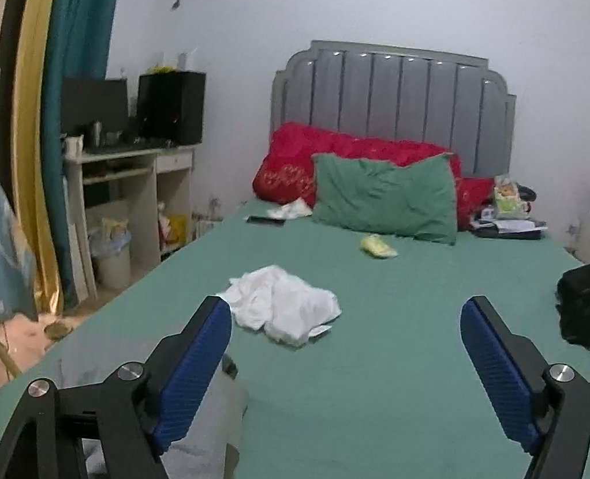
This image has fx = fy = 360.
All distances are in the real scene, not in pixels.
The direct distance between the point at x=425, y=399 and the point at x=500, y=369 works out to 0.52 m.
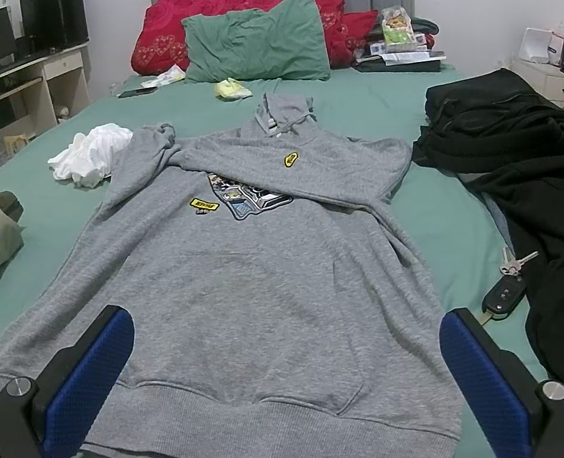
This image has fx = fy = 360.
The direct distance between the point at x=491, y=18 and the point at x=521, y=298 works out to 1.92 m.
